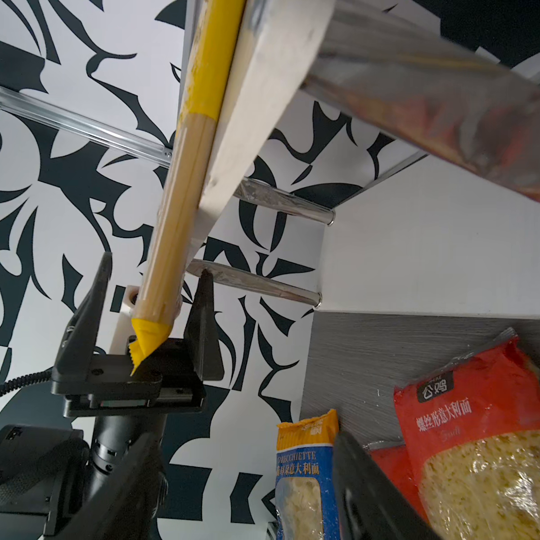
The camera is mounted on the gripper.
- tool-frame move to the bag at x=498, y=473: right 9in, down 7in, forward 4in
